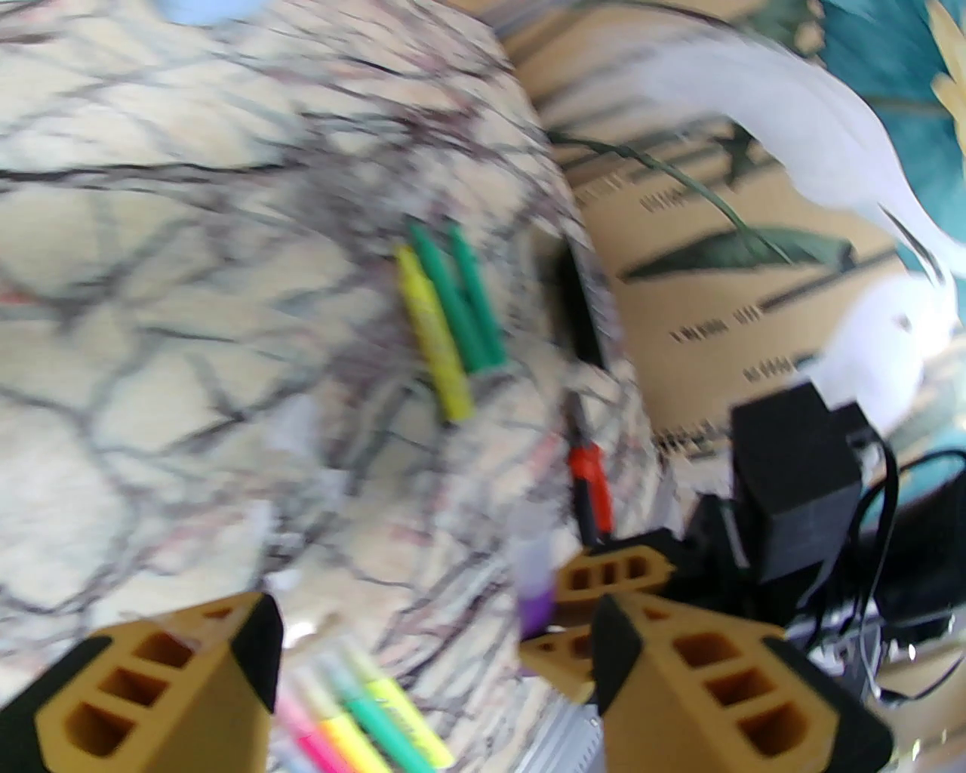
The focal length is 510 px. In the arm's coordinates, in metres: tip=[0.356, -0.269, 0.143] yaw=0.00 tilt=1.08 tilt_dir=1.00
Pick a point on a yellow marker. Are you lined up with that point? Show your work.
Yellow marker: at (420, 299)
Spot straight below the gripper: (180, 564)
Gap right in the picture ≈ 0.128 m
Gap up in the picture ≈ 0.164 m
Picture right, in the arm's axes = (cos(yaw), sin(yaw)) = (cos(0.00), sin(0.00)) = (1.000, 0.000)
Picture up, in the arm's axes = (-sin(yaw), cos(yaw)) = (0.000, 1.000)
Move = gap right * picture right + gap up * picture up = 0.128 * (1.000, 0.000) + 0.164 * (0.000, 1.000) = (0.128, 0.164) m
New position = tip + move = (0.356, -0.269) + (0.128, 0.164) = (0.484, -0.105) m
Distance to move = sqrt(0.128^2 + 0.164^2) = 0.208 m
Lined up (within 0.02 m)? 0.208 >= 0.02, so no
